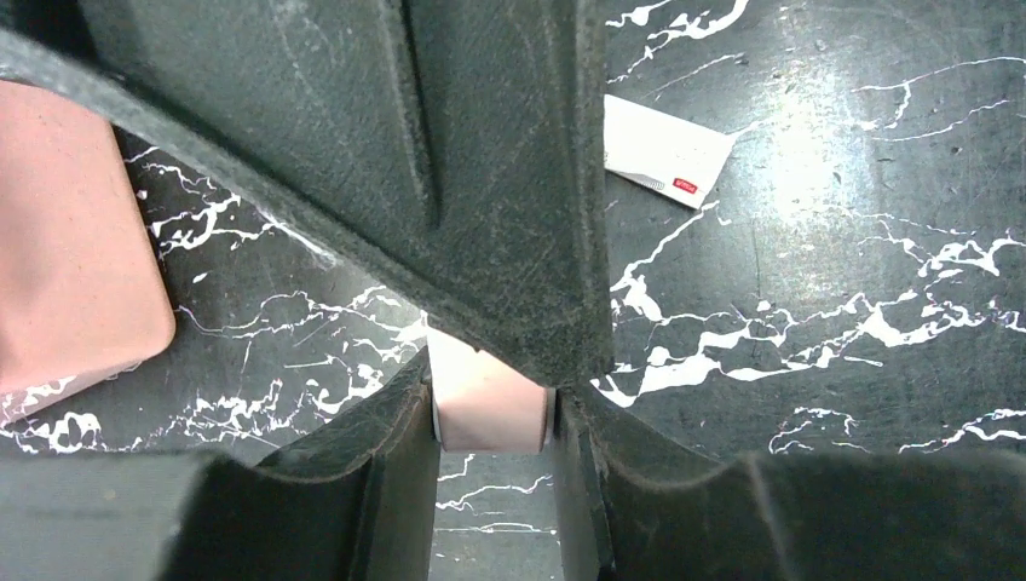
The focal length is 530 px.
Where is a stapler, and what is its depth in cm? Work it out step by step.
Location: (490, 401)
Endpoints: (433, 390), (554, 393)
Span in the image = sqrt((554 - 433)^2 + (393 - 390)^2) = 121 px
Physical span ≈ 2.7 cm
Distance = focal length * physical span / span in the image = 530 * 2.7 / 121 = 11.8 cm
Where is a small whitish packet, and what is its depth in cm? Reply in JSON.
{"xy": [667, 150], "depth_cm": 17.9}
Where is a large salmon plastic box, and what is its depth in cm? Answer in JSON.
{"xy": [62, 242], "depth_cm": 22.4}
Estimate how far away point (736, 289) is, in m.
0.200
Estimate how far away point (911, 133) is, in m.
0.181
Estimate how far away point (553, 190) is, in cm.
7.1
